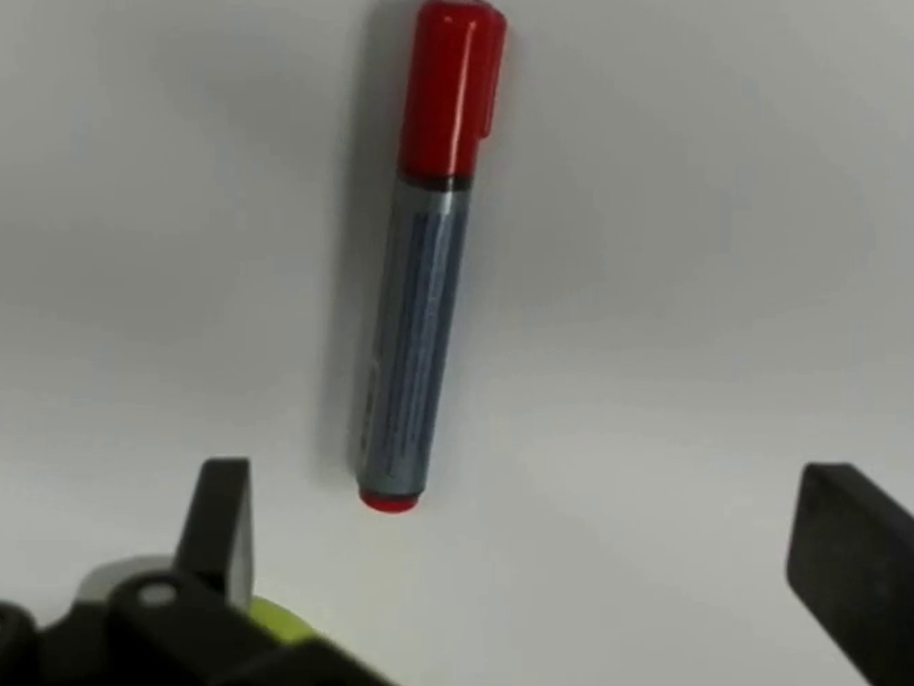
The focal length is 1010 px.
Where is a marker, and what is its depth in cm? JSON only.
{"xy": [460, 25], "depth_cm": 21.3}
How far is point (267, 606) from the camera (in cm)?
30.4
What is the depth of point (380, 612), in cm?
30.7
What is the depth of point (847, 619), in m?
0.144
